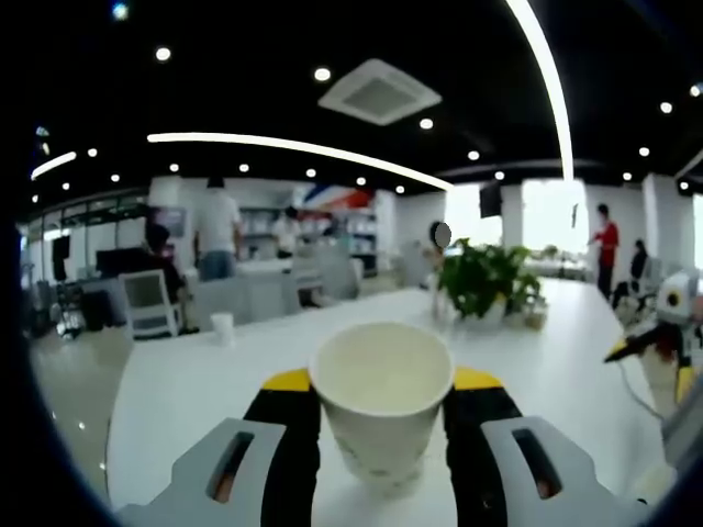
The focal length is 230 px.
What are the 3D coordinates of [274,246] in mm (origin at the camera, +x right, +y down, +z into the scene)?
(-2110, -488, 4563)

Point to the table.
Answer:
[176, 384]

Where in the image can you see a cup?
(381, 401)

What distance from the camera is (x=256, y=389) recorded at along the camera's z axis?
40.4 centimetres

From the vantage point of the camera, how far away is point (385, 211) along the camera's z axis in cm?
608.3

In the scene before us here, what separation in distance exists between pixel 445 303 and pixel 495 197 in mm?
1523

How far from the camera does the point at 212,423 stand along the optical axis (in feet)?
0.887

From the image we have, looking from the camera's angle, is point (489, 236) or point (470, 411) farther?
point (489, 236)

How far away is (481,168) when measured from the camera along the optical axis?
422.2cm

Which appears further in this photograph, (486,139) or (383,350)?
(486,139)

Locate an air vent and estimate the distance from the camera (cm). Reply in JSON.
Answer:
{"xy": [379, 92], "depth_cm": 174.6}

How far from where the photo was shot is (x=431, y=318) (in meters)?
0.845

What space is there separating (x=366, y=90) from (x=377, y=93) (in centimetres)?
11.7

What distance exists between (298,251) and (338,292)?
1124 mm

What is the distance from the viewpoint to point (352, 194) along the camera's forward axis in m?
5.824

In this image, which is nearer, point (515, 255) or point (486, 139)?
point (515, 255)

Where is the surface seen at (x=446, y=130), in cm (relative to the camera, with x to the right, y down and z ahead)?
(116.6, -227.8, 319.9)

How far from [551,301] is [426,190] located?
17.551 feet

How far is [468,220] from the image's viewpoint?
5285 mm

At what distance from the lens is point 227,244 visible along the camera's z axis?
1.854 m
